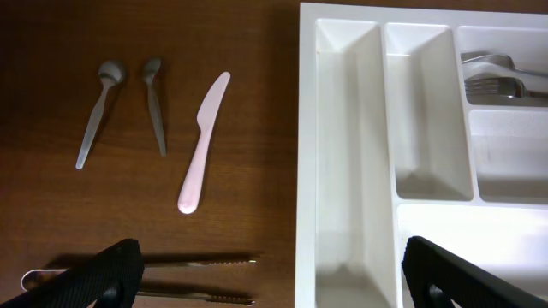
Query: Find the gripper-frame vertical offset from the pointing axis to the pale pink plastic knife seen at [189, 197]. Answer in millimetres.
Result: down: 102
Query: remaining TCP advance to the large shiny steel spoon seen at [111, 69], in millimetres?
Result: 271
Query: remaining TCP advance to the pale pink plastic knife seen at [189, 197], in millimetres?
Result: 180
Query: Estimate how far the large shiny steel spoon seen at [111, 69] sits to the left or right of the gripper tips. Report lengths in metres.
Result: left: 0.195
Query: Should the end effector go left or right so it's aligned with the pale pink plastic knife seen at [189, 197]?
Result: left
